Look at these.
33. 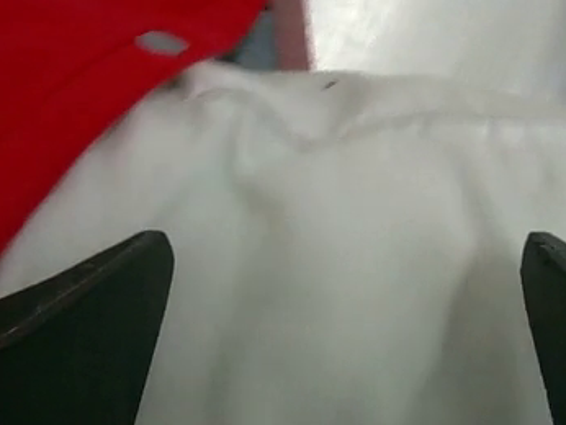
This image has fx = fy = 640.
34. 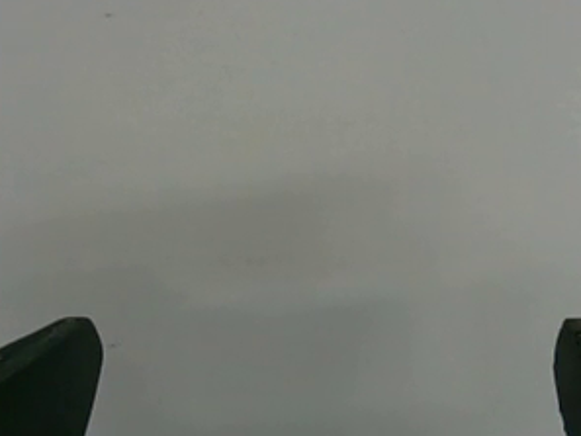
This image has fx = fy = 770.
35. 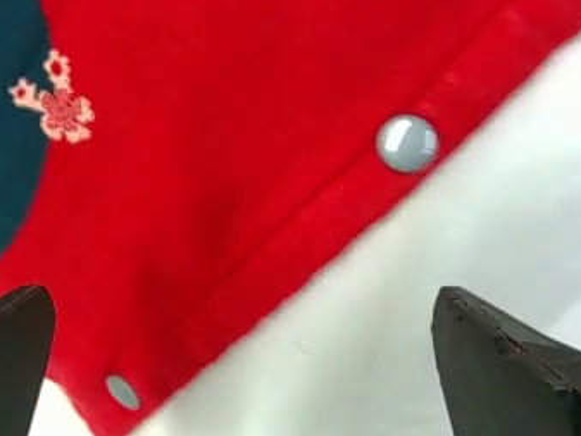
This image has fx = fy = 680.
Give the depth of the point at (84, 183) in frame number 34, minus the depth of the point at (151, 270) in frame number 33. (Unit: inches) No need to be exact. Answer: 6 inches
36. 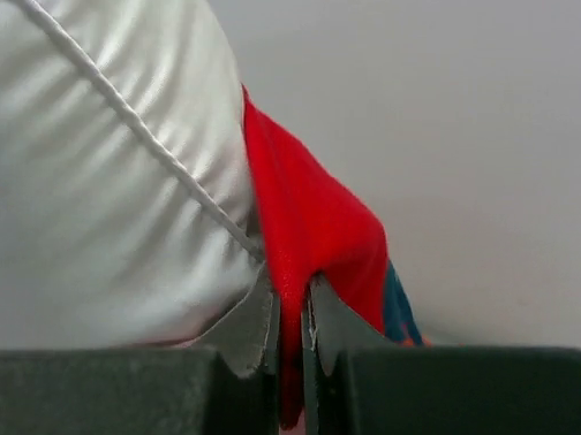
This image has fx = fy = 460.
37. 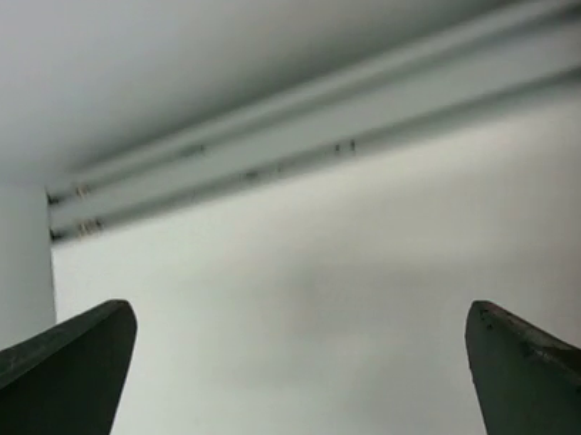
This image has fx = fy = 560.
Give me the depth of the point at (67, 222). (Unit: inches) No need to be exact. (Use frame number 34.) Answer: 11 inches
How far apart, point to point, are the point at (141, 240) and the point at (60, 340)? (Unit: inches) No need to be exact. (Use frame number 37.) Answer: 11 inches
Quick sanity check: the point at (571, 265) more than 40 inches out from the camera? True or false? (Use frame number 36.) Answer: false
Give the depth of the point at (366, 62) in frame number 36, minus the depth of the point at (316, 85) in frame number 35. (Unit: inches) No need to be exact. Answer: 18 inches
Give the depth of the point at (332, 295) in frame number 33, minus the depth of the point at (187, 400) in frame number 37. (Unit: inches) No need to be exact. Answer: -7 inches
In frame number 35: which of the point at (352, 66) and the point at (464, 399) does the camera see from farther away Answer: the point at (352, 66)
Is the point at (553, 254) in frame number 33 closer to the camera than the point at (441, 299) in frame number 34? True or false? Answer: true
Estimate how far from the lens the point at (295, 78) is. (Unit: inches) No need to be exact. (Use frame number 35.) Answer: 7 inches
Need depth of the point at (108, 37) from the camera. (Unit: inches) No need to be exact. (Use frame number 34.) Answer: 11 inches
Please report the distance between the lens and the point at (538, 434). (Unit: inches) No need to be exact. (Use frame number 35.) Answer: 4 inches
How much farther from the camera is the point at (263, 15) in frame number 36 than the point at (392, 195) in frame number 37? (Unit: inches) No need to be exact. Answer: 17 inches
